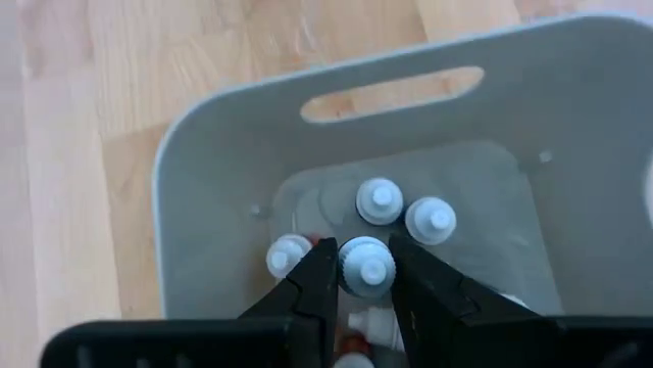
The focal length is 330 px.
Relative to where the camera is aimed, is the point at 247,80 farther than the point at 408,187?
Yes

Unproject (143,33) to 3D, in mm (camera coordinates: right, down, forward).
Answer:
(-109, -90, 191)

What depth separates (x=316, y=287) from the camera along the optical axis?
0.070 metres

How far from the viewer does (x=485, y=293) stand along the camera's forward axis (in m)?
0.067

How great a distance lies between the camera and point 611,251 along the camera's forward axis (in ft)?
0.391

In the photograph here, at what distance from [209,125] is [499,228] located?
131 mm

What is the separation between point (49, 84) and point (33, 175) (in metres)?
0.055

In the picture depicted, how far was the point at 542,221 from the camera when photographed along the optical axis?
149 mm

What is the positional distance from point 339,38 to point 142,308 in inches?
6.79

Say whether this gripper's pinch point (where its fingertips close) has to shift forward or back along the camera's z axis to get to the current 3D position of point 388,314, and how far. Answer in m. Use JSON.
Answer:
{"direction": "forward", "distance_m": 0.023}

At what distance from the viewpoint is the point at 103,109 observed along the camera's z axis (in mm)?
186

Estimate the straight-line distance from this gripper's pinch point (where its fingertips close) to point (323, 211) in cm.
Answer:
5.2

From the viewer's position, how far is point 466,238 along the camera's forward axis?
0.499ft

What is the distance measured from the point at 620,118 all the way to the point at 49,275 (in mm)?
262

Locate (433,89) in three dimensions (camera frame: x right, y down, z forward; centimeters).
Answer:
(5.2, -4.9, 16.6)

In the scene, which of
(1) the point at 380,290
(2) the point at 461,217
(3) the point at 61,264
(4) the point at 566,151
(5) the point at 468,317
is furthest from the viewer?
(3) the point at 61,264

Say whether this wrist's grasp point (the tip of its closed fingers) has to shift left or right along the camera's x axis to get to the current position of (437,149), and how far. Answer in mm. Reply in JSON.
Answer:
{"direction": "right", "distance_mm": 42}

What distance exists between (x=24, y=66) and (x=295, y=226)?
19.4cm

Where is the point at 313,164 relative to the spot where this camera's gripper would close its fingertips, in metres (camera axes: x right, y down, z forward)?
(-0.017, -0.030, 0.048)

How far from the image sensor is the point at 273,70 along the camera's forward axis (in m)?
0.178

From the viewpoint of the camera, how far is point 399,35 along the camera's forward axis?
0.172 meters

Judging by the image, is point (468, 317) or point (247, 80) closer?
point (468, 317)

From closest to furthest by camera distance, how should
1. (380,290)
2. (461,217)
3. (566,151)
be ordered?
(380,290), (566,151), (461,217)

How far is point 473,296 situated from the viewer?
6.5 centimetres

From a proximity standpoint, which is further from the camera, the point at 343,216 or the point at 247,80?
the point at 247,80

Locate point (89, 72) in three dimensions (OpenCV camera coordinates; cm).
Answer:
(-14.0, -6.8, 19.1)

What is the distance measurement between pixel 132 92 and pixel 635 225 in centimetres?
23.6
